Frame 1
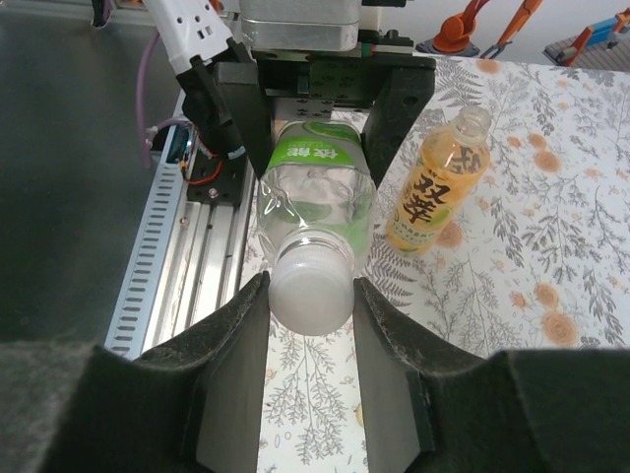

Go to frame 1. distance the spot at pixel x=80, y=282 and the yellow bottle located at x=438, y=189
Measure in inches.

15.9 inches

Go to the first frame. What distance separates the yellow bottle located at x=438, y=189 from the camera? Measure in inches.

14.1 inches

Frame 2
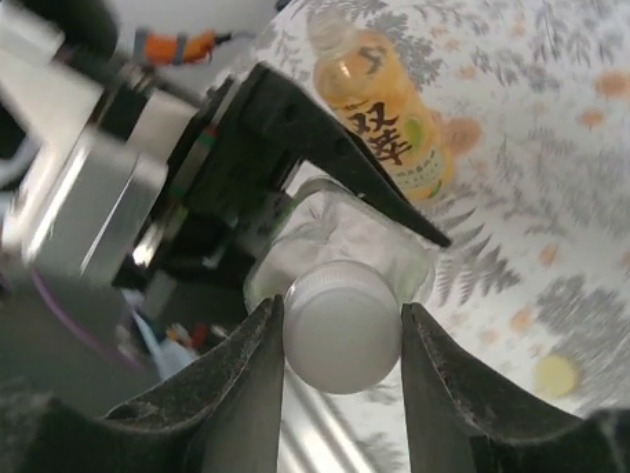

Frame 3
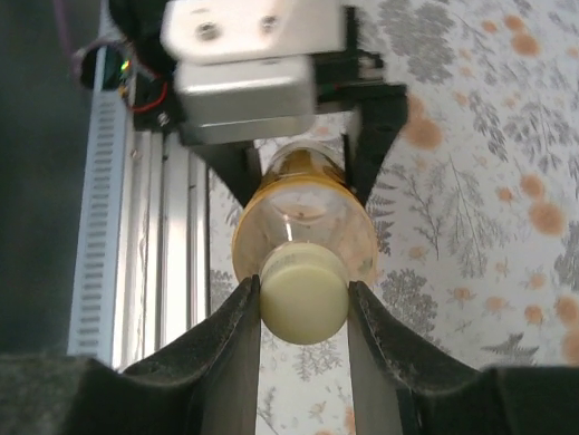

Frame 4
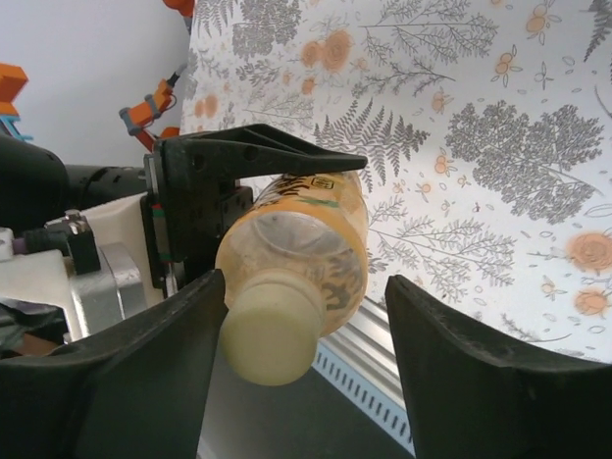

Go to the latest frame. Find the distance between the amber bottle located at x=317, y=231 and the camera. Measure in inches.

5.6 inches

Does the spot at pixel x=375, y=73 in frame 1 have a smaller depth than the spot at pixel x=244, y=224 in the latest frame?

No

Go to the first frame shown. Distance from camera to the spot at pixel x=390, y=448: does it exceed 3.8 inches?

No

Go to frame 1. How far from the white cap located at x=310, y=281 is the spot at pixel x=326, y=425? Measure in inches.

12.0 inches

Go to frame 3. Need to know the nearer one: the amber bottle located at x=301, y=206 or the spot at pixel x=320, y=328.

The spot at pixel x=320, y=328

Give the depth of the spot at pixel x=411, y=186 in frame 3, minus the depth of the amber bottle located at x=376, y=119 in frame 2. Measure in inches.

4.0 inches

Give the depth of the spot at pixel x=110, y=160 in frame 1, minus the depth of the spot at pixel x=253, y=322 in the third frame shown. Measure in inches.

16.7 inches

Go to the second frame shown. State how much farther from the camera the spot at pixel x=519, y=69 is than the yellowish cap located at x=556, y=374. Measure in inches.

5.1 inches

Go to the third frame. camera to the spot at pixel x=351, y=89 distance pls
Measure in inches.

7.4 inches

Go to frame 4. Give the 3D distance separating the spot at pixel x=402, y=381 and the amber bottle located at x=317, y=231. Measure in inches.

2.3 inches

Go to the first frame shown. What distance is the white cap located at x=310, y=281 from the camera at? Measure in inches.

5.4 inches

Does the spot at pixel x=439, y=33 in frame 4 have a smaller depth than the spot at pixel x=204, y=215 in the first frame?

Yes

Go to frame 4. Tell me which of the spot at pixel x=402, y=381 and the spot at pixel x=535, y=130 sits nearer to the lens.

The spot at pixel x=402, y=381

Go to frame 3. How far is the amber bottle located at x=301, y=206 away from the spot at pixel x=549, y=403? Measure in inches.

5.5 inches

